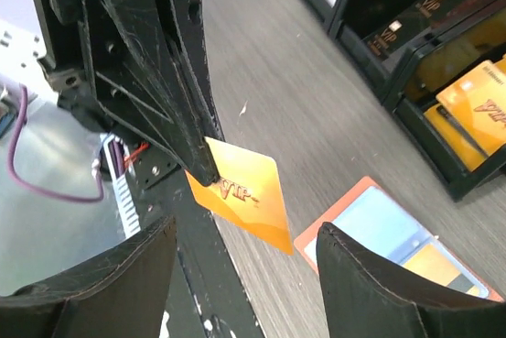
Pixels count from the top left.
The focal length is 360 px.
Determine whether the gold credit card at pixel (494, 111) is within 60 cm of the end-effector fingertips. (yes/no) yes
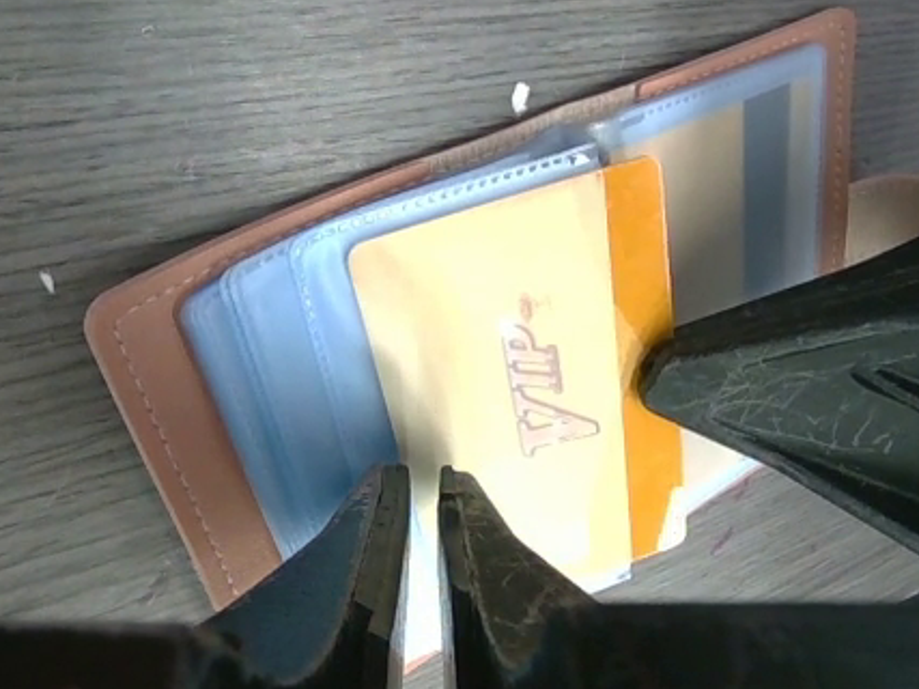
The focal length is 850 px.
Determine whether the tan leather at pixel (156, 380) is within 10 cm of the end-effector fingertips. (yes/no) yes
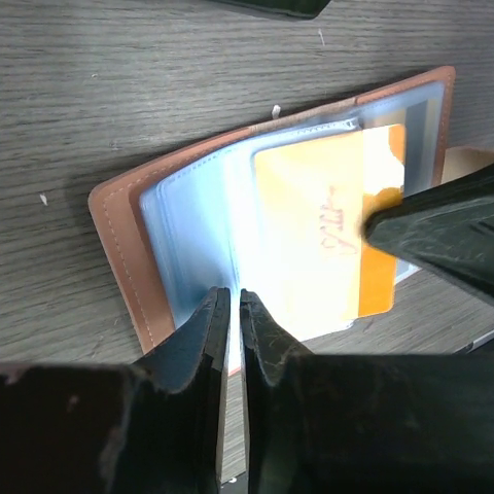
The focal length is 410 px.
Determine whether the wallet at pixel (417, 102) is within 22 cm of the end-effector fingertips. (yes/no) yes
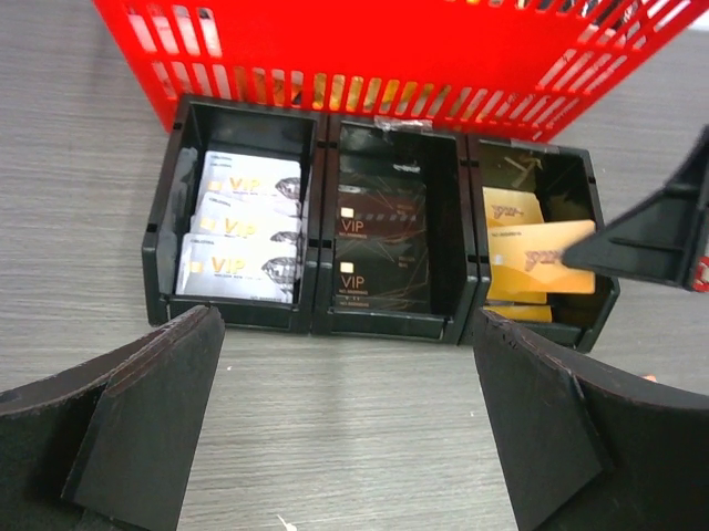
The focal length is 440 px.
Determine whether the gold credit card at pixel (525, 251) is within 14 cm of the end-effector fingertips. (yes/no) no
